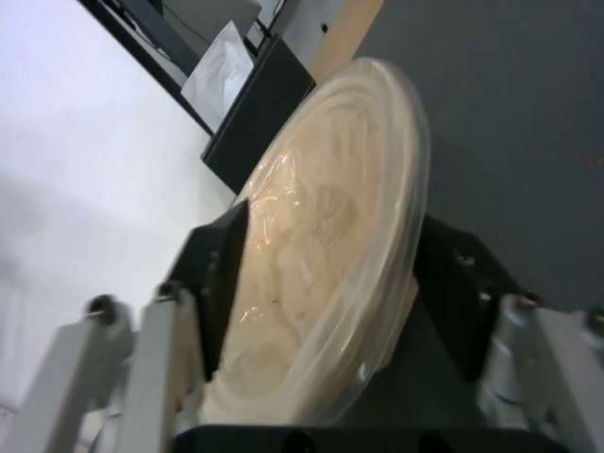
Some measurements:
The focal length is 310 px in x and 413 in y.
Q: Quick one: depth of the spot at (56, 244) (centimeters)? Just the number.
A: 55
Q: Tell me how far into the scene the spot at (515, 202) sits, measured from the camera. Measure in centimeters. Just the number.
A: 14
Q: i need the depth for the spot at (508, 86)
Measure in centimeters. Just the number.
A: 17
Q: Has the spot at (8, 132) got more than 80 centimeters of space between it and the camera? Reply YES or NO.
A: NO
